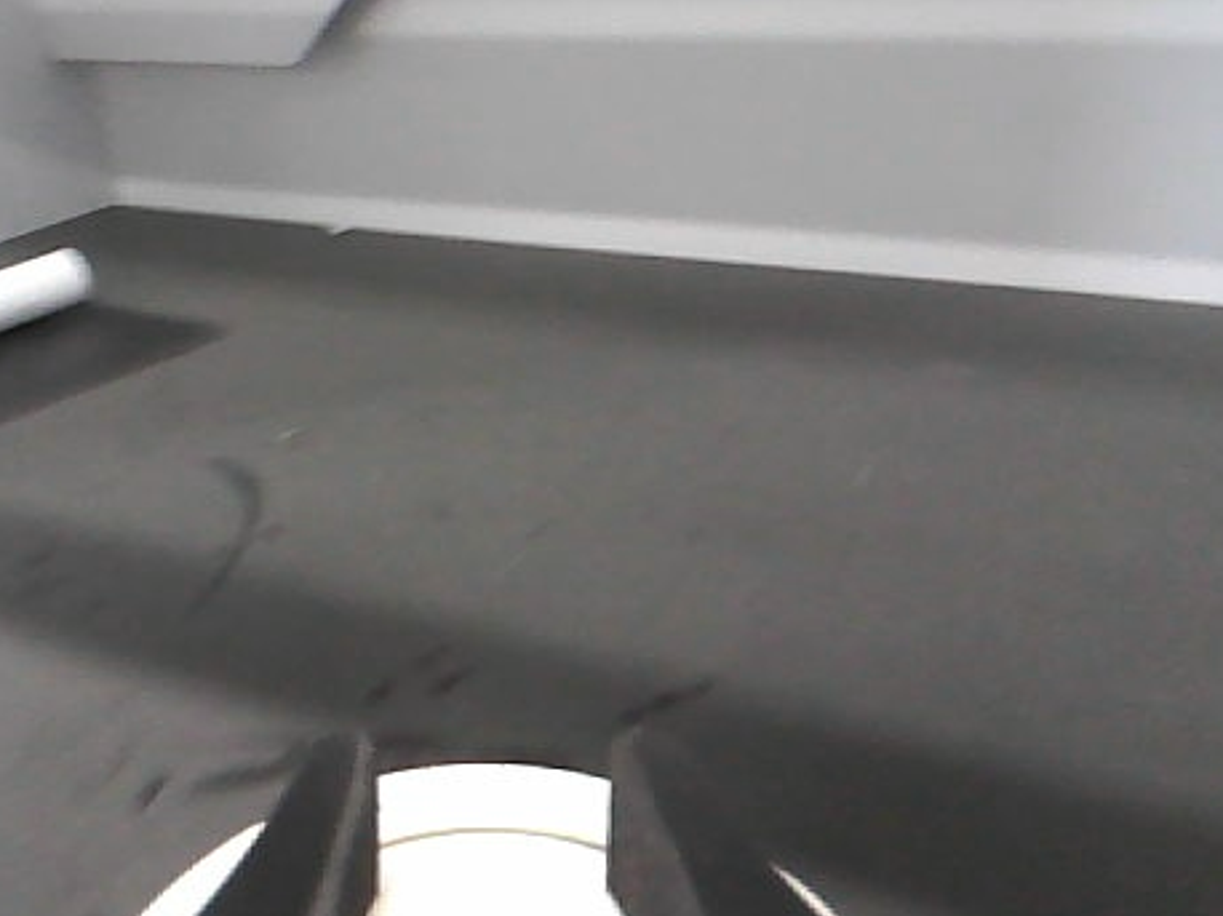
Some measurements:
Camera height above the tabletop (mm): 281
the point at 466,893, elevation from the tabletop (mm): 199
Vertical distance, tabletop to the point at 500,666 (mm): 0
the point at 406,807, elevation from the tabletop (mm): 188
